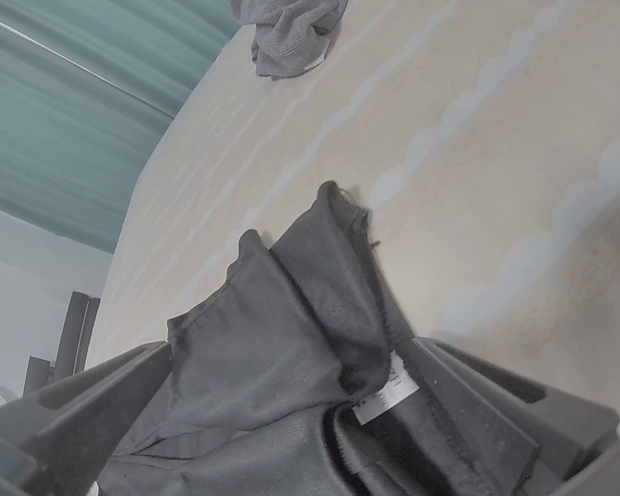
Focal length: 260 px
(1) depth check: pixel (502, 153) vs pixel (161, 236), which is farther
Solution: Pixel (161, 236).
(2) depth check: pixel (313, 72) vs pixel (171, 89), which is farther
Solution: Pixel (171, 89).
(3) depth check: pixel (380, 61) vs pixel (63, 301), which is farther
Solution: Pixel (63, 301).
